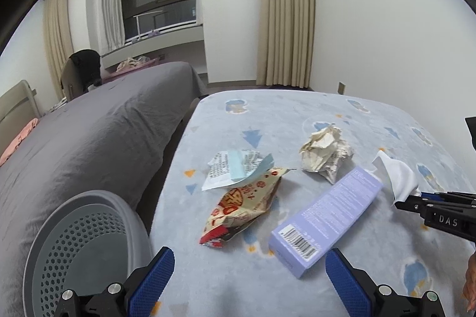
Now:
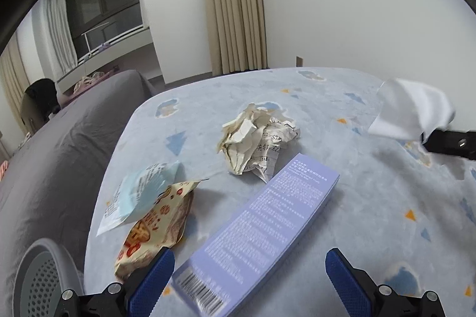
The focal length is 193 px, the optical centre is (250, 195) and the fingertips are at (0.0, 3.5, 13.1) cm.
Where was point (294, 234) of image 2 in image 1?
[357, 215]
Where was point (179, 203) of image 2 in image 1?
[275, 181]
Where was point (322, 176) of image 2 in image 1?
[373, 183]
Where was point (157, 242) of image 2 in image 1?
[251, 208]
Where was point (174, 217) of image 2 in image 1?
[268, 191]
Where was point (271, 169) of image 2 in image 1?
[336, 173]
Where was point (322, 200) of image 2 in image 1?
[372, 200]
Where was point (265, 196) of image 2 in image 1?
[338, 188]
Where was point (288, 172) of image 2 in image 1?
[351, 176]
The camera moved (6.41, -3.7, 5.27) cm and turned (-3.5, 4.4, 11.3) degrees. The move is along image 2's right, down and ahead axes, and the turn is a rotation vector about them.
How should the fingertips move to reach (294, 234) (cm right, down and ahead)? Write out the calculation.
Same point in image 1: (357, 215)
Lens distortion: noticeable, but triangulation still works here
Corrected for the turn = (357, 215) rotated by (3.5, -4.4, -11.3) degrees = (339, 184)
Shift in y = 184 - 234 = -50 px
Pixels from centre = 184 - 195 = -11 px
Depth = (focal length * move down - pixels from centre * move ahead) / shift = (193 * (-3.7) - (-11) * 5.27) / (-50) = (-714.1 - (-57.97)) / (-50) = -656.13 / (-50) = 13.1 cm
Right of the camera = (x - centre x) * depth / focal length = (294 - 250) * 13.1 / 193 = 3.0 cm
Down from the camera = (y - centre y) * depth / focal length = (234 - 195) * 13.1 / 193 = 2.6 cm
Offset = (right, down, depth) - fingertips = (3.0, 2.6, 13.1) - (0.0, 3.5, 13.1) = (3.0, -0.9, 0.0) cm
Between the fingers? maybe
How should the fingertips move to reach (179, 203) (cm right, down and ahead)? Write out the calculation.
Same point in image 1: (275, 181)
Lens distortion: small
Corrected for the turn = (275, 181) rotated by (3.5, -4.4, -11.3) degrees = (256, 166)
Shift in x = 256 - 179 = 77 px
Pixels from centre = 256 - 250 = 6 px
Depth = (focal length * move right - pixels from centre * move ahead) / shift = (193 * 6.41 - 6 * 5.27) / 77 = (1237.13 - 31.62) / 77 = 1205.51 / 77 = 15.7 cm
Right of the camera ~ -6.2 cm
Down from the camera ~ 0.7 cm
Offset = (right, down, depth) - fingertips = (-6.2, 0.7, 15.7) - (0.0, 3.5, 13.1) = (-6.2, -2.8, 2.6) cm
Between the fingers? no
